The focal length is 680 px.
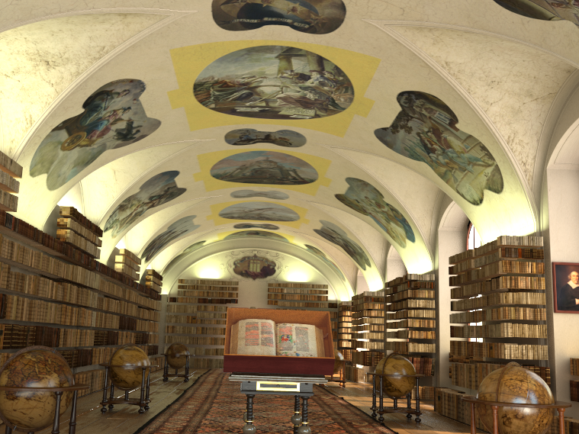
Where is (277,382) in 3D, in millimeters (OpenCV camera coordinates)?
(-141, 1900, 7778)

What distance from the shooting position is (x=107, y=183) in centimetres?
2071

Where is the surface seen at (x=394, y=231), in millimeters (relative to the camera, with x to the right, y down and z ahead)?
(3731, 513, 24146)

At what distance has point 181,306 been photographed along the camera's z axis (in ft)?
123

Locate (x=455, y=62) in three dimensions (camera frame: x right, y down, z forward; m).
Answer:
(3.13, -2.92, 12.82)

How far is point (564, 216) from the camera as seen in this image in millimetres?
13812

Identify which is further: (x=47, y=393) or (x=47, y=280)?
(x=47, y=280)

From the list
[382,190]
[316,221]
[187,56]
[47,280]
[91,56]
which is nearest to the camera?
[91,56]

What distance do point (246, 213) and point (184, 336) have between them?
926 cm

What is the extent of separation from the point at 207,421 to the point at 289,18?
25.6 feet

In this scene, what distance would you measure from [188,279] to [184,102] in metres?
22.6

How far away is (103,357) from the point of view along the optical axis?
21.8 meters

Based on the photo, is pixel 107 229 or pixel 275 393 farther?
pixel 107 229

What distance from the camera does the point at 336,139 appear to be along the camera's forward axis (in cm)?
1908

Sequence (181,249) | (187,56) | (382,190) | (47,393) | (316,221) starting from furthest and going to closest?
(181,249) > (316,221) > (382,190) > (187,56) > (47,393)

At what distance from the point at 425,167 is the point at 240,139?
220 inches

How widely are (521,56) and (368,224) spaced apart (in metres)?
16.6

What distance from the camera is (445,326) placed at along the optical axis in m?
21.2

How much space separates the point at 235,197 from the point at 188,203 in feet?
6.40

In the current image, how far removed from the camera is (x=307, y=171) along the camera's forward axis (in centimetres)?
2325

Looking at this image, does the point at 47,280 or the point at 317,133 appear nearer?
the point at 47,280

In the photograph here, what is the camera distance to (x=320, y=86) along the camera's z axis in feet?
51.3

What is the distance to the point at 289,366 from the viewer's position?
7644 millimetres
